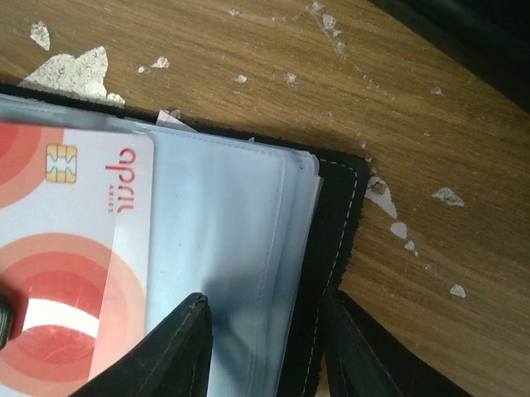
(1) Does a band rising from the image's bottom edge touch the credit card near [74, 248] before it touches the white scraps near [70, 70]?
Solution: yes
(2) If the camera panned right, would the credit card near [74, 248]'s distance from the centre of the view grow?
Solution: yes
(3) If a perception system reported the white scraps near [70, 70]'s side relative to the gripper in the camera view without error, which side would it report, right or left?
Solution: left
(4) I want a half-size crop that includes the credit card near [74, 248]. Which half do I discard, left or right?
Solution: right
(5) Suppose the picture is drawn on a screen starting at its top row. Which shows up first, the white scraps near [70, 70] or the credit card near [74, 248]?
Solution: the white scraps
